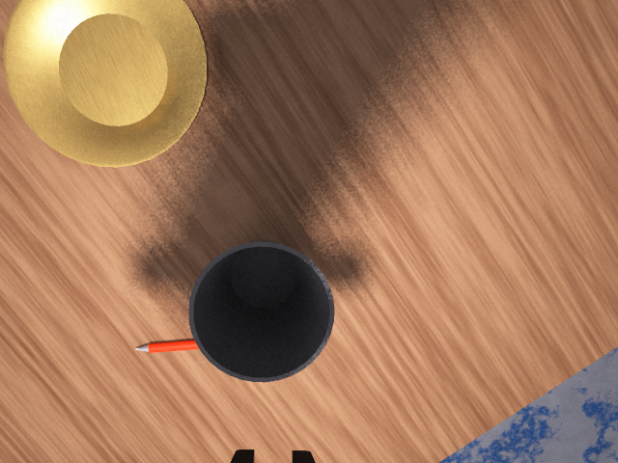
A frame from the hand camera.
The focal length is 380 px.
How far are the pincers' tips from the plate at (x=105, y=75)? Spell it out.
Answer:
Thirty centimetres
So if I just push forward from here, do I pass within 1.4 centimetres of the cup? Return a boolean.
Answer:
False
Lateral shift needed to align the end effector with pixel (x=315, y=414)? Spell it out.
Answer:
Right: four centimetres
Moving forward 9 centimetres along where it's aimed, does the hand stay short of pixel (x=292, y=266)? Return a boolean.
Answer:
True
